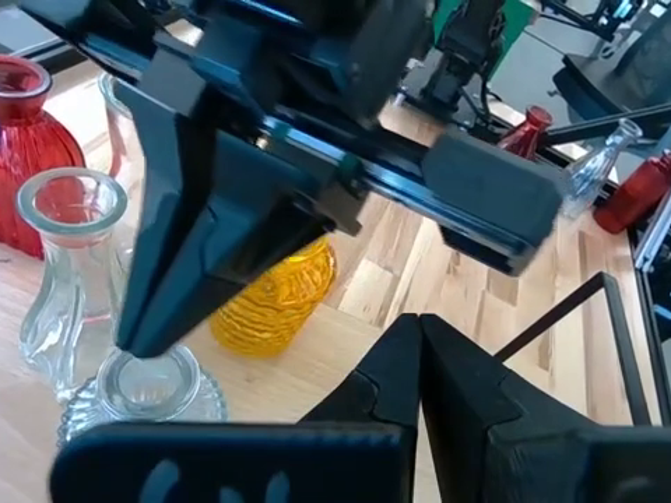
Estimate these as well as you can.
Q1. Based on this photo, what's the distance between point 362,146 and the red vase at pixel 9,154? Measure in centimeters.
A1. 23.4

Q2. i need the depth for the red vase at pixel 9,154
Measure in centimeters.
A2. 26.6

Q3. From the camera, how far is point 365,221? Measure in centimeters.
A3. 49.6

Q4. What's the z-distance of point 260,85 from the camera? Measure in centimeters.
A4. 12.5

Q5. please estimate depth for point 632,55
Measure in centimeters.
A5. 221.9

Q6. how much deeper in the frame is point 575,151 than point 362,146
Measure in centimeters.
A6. 57.3

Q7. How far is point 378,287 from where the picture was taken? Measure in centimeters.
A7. 44.0

